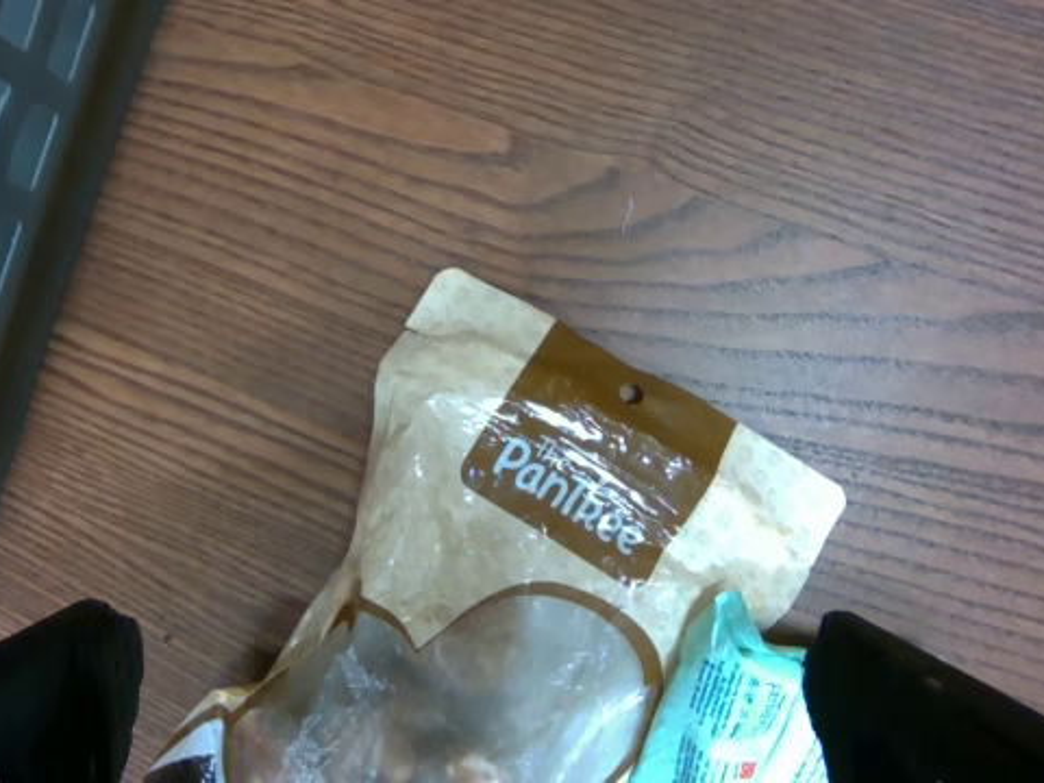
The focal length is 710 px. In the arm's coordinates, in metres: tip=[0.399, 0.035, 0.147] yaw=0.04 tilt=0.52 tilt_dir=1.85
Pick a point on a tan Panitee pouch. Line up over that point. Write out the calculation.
Tan Panitee pouch: at (577, 501)
Going straight down, the gripper lands at: (516, 518)
Error right in the image: about 0.018 m
Error up in the image: about 0.005 m
Image right, in the arm's axes = (cos(yaw), sin(yaw)) = (cos(0.04), sin(0.04)) = (0.999, 0.040)
Image up, in the arm's axes = (-sin(yaw), cos(yaw)) = (-0.040, 0.999)
Move = error right * image right + error up * image up = 0.018 * (0.999, 0.040) + 0.005 * (-0.040, 0.999) = (0.018, 0.006) m
New position = tip + move = (0.399, 0.035) + (0.018, 0.006) = (0.417, 0.041) m
Distance to move = sqrt(0.018^2 + 0.006^2) = 0.019 m
Lined up to begin with (within 0.02 m)? 0.019 < 0.02, so yes
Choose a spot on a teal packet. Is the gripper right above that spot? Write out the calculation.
Teal packet: at (731, 731)
Going straight down, the gripper lands at: (516, 518)
Error right in the image: about 0.064 m
Error up in the image: about -0.060 m
Image right, in the arm's axes = (cos(yaw), sin(yaw)) = (cos(0.04), sin(0.04)) = (0.999, 0.040)
Image up, in the arm's axes = (-sin(yaw), cos(yaw)) = (-0.040, 0.999)
Move = error right * image right + error up * image up = 0.064 * (0.999, 0.040) + (-0.060) * (-0.040, 0.999) = (0.066, -0.057) m
New position = tip + move = (0.399, 0.035) + (0.066, -0.057) = (0.465, -0.022) m
Distance to move = sqrt(0.066^2 + (-0.057)^2) = 0.087 m
Lined up (within 0.02 m)? 0.087 >= 0.02, so no
